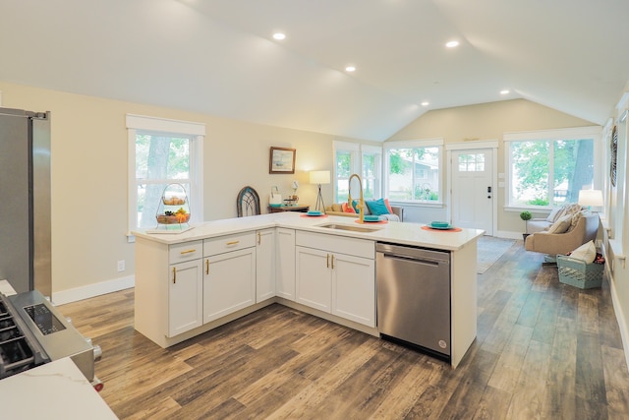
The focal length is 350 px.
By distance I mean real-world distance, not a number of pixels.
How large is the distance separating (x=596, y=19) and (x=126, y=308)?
174 inches

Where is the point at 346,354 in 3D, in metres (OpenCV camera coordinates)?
(0.23, 1.05, 2.54)

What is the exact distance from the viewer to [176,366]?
7.77ft

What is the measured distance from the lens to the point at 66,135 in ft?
11.5

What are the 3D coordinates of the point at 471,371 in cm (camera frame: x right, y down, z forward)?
(105, 107, 232)

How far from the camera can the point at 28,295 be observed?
1109 mm

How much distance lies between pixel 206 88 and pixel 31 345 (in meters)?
4.00

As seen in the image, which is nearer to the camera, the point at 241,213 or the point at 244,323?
the point at 244,323

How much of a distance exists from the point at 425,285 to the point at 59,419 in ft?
7.22

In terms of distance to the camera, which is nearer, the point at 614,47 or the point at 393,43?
the point at 614,47

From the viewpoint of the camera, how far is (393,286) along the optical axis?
2.59 m

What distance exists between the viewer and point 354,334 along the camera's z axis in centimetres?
285

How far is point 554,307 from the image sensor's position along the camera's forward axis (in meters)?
3.46

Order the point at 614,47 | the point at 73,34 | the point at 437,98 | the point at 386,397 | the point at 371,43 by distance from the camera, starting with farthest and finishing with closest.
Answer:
the point at 437,98
the point at 371,43
the point at 73,34
the point at 614,47
the point at 386,397

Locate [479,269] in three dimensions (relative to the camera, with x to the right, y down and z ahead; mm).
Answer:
(2291, 821, 4836)

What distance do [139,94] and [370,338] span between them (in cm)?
355

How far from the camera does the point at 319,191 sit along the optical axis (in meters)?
6.98

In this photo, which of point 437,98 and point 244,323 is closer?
point 244,323

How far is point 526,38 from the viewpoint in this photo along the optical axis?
3.05 meters

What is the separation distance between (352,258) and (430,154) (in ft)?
20.2

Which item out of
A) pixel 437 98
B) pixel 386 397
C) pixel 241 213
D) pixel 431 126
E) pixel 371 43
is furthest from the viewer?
pixel 431 126

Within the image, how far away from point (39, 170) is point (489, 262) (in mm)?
5418

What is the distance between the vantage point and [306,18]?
330 cm
